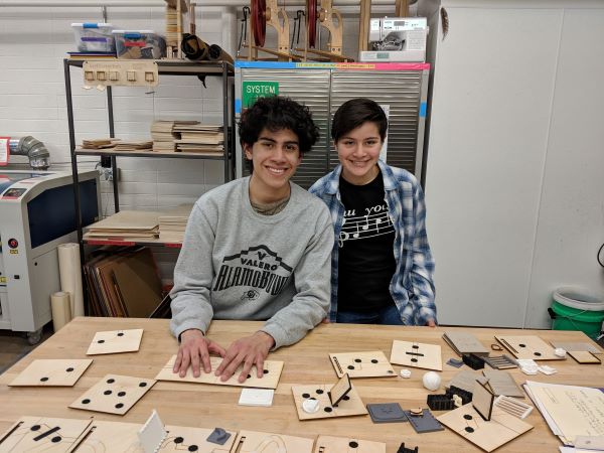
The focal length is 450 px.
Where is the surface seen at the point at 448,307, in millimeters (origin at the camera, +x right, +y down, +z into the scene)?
(915, 506, 2816)

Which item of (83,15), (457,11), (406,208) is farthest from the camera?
(83,15)

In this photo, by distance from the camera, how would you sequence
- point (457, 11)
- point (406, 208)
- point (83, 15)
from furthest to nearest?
point (83, 15) → point (457, 11) → point (406, 208)

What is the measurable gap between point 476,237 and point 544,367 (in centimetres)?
170

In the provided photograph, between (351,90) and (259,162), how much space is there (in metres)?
1.34

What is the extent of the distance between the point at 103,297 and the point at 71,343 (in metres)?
1.71

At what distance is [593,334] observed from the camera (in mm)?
2674

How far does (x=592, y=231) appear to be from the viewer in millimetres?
2709

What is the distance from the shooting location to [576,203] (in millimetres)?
2678

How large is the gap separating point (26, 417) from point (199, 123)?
2373mm

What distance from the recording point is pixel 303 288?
4.46 feet

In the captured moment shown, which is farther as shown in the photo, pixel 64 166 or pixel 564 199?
pixel 64 166

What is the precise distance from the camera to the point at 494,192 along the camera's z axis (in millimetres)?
2662

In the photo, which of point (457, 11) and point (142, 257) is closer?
point (457, 11)

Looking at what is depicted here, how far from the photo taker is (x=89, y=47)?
2514 mm

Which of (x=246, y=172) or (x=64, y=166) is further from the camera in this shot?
(x=64, y=166)

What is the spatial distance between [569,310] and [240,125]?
7.48 feet

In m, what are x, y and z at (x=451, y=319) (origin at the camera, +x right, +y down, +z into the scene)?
(0.94, 0.59, 2.83)

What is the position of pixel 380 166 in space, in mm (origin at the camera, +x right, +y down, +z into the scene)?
(295, -227, 1706)

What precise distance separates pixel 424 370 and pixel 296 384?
313 millimetres

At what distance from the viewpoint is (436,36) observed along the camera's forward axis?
8.38ft

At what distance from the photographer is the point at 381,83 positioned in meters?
2.52

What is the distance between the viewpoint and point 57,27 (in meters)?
3.04
